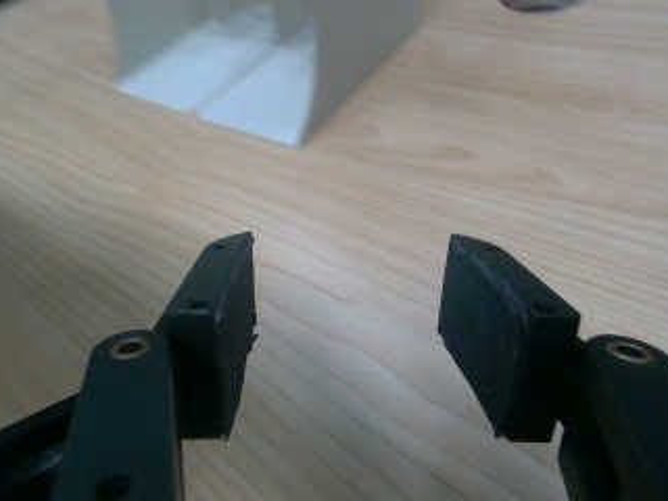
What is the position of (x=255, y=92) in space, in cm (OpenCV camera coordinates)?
(-4.9, -9.9, 28.0)

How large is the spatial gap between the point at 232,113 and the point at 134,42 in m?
0.117

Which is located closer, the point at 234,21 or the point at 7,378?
the point at 7,378

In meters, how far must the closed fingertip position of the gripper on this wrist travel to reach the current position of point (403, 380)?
0.057

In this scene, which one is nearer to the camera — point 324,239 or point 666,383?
point 666,383

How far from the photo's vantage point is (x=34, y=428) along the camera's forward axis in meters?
0.061

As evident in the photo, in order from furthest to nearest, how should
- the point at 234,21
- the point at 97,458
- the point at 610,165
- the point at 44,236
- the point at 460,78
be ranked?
the point at 234,21 > the point at 460,78 > the point at 44,236 > the point at 610,165 > the point at 97,458

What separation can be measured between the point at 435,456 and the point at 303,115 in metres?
0.187

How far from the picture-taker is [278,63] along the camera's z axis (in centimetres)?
29.8

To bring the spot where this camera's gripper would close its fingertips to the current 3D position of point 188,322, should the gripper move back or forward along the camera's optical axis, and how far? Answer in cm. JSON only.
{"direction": "back", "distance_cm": 4.2}

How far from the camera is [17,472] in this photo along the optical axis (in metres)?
0.057

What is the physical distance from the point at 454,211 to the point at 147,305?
0.442 feet

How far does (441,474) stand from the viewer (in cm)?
13.2

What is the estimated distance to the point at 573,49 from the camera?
0.257 metres

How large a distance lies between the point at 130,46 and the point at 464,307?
1.057ft

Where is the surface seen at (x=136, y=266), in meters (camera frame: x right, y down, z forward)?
(-0.090, 0.007, 0.201)

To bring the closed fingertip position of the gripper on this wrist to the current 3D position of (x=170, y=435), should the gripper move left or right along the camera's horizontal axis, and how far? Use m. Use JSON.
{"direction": "left", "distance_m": 0.020}

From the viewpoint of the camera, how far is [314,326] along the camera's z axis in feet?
0.553

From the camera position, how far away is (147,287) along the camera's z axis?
192 mm

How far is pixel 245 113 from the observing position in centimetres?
26.6

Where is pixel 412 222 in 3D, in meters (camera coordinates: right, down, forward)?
(0.033, -0.012, 0.194)

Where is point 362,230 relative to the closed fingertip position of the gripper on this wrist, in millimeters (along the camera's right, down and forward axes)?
(10, -15, 83)

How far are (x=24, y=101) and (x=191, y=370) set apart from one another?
1.185 ft

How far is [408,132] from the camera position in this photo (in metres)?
0.233

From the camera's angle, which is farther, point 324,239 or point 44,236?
point 44,236

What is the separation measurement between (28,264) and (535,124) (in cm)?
25.5

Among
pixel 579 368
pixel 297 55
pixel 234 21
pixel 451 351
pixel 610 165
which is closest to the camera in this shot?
pixel 579 368
